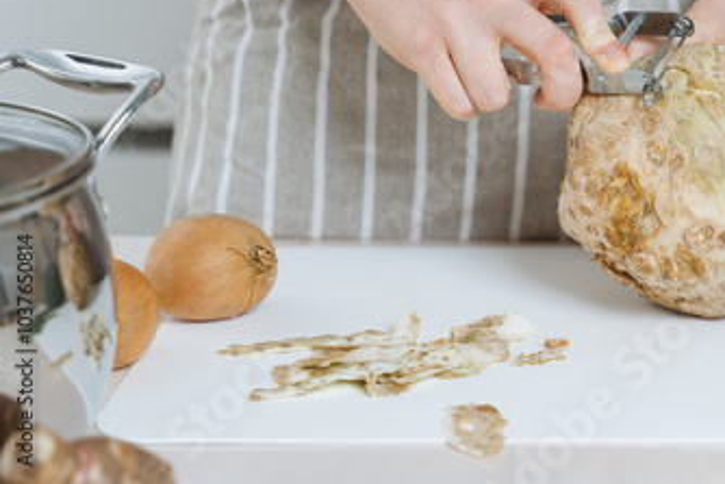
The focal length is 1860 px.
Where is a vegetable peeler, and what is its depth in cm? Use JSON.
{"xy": [626, 35], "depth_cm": 108.9}
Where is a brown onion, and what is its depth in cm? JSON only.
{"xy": [211, 268], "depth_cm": 107.2}
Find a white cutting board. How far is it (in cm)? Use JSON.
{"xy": [600, 370], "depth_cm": 102.7}
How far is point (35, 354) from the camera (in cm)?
81.1
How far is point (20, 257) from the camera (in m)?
0.791
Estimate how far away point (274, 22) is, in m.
1.288
